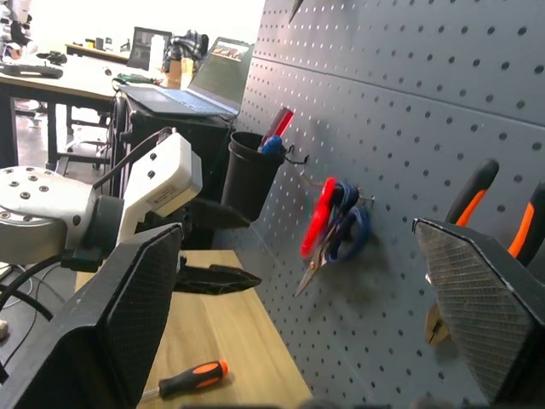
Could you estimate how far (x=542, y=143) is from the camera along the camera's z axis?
0.780 feet

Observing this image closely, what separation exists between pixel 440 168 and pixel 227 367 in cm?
37.6

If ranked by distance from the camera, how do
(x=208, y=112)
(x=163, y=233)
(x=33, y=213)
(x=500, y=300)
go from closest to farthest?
(x=500, y=300)
(x=163, y=233)
(x=33, y=213)
(x=208, y=112)

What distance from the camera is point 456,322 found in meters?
0.085

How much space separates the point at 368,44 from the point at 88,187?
34.1 centimetres

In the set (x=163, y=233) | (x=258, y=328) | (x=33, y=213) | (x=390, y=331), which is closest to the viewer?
(x=163, y=233)

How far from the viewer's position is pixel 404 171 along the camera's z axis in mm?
342

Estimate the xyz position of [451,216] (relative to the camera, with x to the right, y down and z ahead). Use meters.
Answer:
(0.143, 0.008, 0.259)

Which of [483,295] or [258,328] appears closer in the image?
[483,295]

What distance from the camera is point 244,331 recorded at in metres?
0.532

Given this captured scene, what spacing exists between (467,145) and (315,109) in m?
0.250

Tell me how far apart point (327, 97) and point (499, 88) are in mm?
236

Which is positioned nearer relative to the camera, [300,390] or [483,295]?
[483,295]

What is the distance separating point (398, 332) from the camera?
0.341 metres

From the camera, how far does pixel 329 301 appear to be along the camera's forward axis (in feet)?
1.507

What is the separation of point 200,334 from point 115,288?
0.490 m

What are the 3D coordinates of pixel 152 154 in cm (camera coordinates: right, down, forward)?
(-8.4, -3.7, 24.2)

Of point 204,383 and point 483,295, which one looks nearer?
point 483,295

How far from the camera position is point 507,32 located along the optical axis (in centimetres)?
25.8

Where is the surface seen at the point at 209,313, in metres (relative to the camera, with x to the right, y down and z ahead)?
(-0.098, 0.180, 0.556)

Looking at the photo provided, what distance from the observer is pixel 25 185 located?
238 mm

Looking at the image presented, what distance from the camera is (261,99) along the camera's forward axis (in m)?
0.687

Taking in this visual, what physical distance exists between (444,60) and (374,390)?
35.4cm
